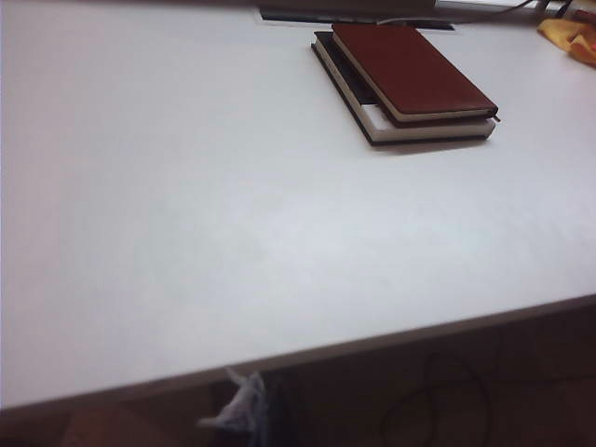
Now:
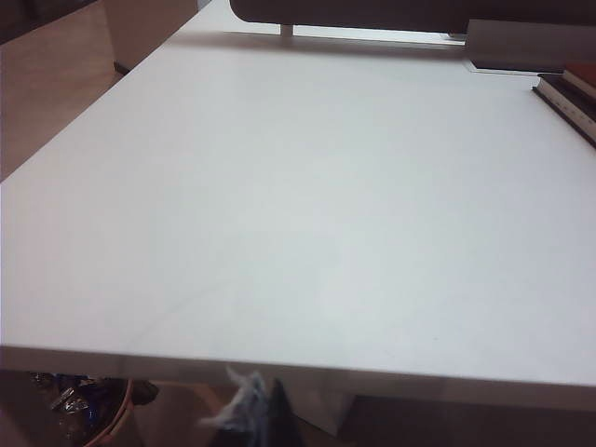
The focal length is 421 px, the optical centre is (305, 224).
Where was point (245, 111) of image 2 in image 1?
[1, 94]
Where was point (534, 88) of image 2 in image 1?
[312, 46]
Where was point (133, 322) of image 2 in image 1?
out of view
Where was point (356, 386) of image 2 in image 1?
[130, 399]
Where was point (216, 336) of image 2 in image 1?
out of view
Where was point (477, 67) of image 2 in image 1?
[263, 18]
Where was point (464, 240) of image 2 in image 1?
[231, 235]
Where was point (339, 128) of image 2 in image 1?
[115, 110]
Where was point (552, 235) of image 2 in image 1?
[303, 216]
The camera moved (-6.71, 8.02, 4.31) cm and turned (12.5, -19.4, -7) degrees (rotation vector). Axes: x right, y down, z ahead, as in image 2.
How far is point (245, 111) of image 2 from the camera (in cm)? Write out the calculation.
Same point in image 1: (1, 94)
Lens distortion: small
Without the rotation = (1, 94) rotated by (-12.5, 19.4, 7) degrees = (198, 181)
Disparity in y = 181 - 111 = 70 px
Pixels from centre = 181 - 224 = -43 px
Depth = (focal length · move down - pixels from centre · move ahead) / disparity = (421 · 8.02 - (-43) · 4.31) / 70 = (3376.42 - (-185.33)) / 70 = 3561.75 / 70 = 50.9 cm
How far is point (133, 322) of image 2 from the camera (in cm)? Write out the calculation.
Same point in image 1: out of view, so can't triangulate
Depth by eye ≈ 25.5 cm
